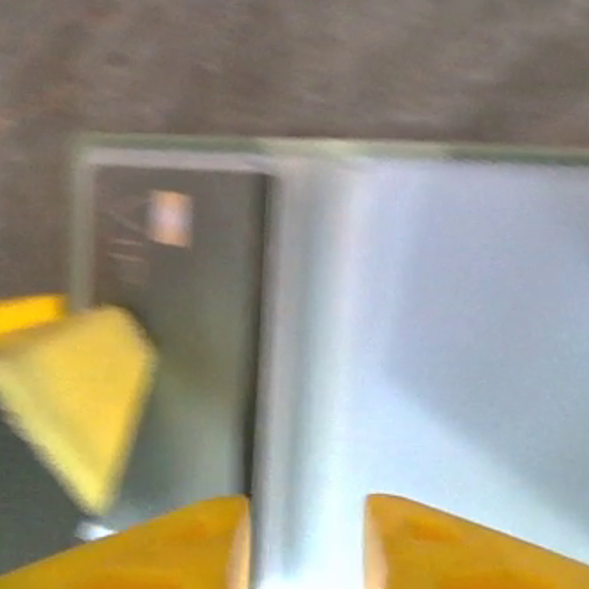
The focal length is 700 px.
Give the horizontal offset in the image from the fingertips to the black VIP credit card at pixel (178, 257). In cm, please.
left 2.8 cm
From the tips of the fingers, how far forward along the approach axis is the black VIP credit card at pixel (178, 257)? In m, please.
0.066 m
